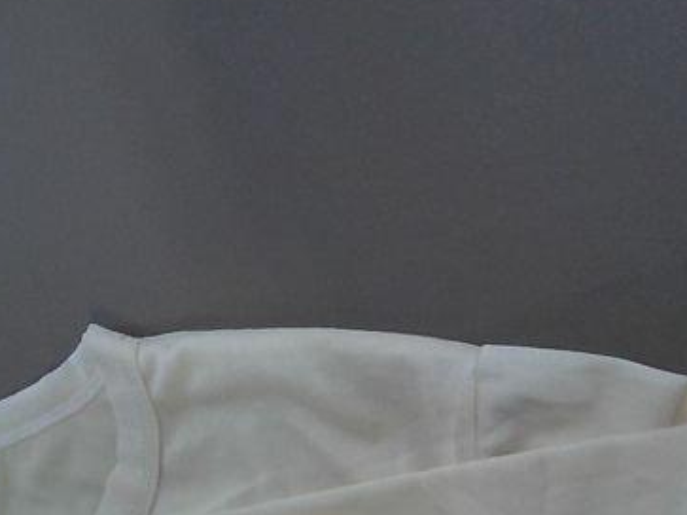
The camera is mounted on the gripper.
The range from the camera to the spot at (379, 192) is 26.5 centimetres.
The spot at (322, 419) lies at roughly 27.1 centimetres from the camera.
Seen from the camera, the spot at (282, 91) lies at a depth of 27.8 centimetres.
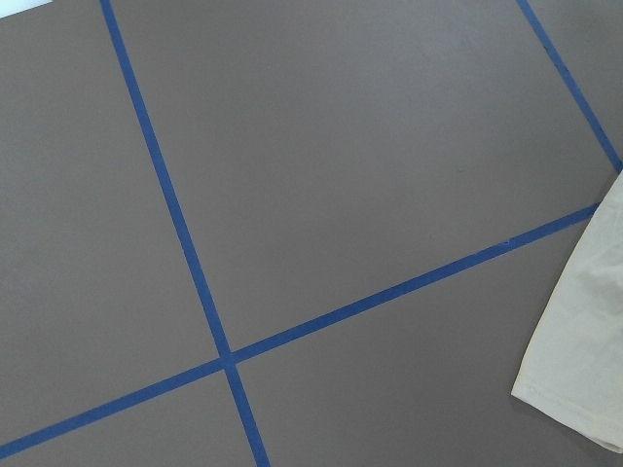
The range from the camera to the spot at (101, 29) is 44.8 centimetres.
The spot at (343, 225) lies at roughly 40.6 centimetres from the camera.
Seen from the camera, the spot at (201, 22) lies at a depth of 45.2 centimetres.
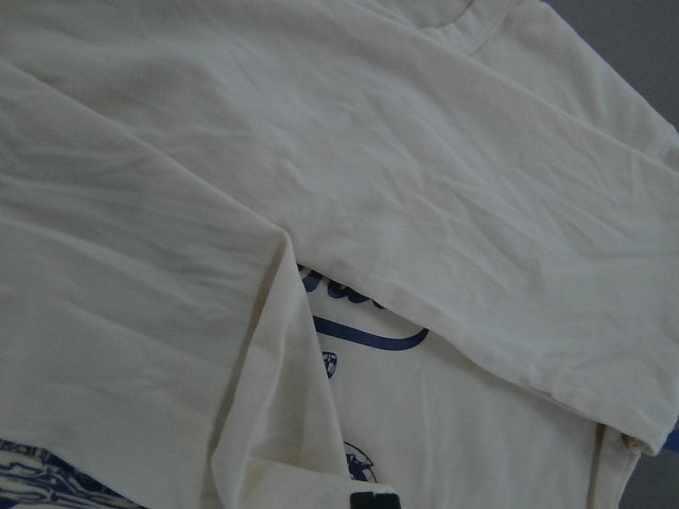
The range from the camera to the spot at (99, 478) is 16.8 centimetres.
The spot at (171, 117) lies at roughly 19.9 centimetres from the camera.
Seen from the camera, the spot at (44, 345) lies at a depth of 17.0 centimetres.
